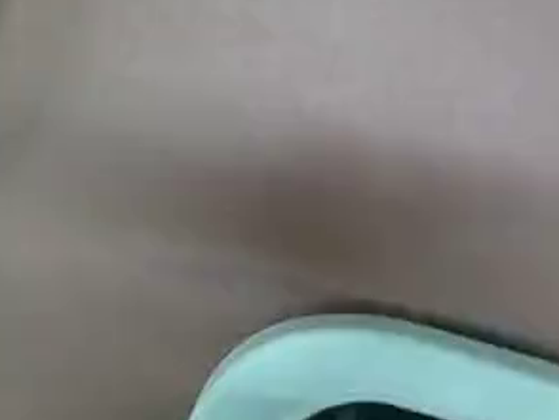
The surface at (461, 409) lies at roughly 7.0 inches from the camera.
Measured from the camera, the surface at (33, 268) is 9.5 inches away.
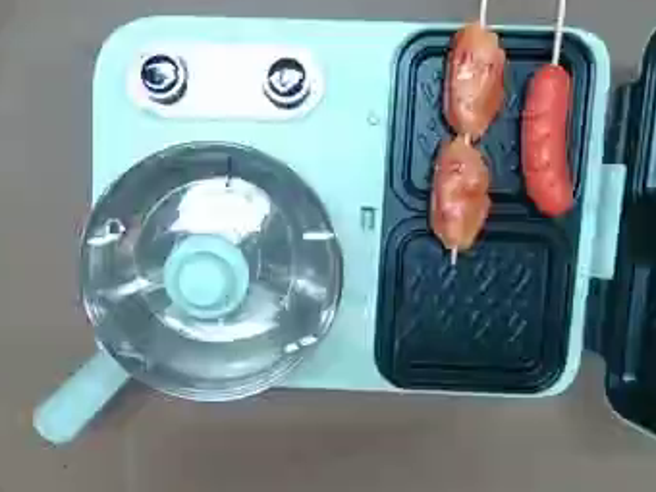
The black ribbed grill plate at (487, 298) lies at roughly 21.5 inches from the camera.
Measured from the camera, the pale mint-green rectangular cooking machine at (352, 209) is 20.9 inches away.
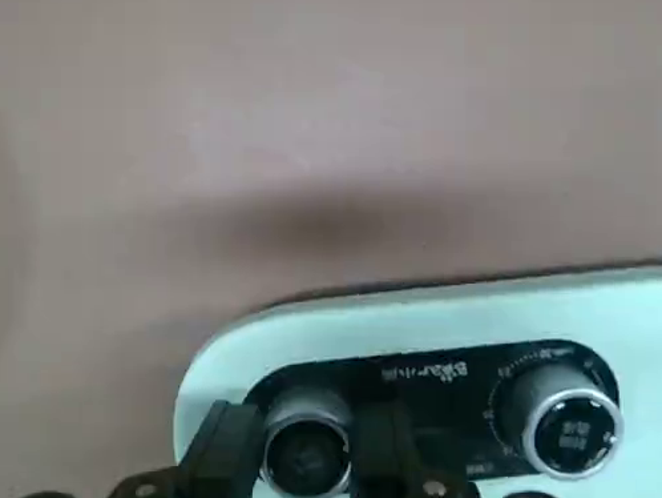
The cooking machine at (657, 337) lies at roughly 6.9 inches from the camera.
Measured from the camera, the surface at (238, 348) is 7.0 inches away.
